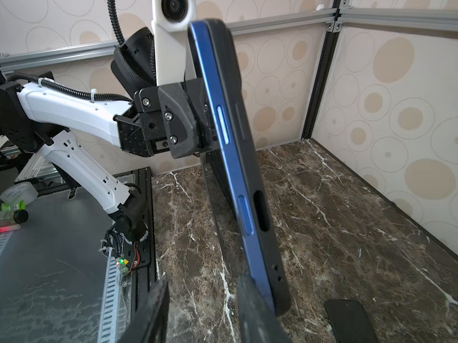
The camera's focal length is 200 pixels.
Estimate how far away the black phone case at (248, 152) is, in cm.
8.8
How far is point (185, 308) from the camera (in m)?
0.446
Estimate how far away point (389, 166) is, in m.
0.613
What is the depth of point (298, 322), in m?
0.409
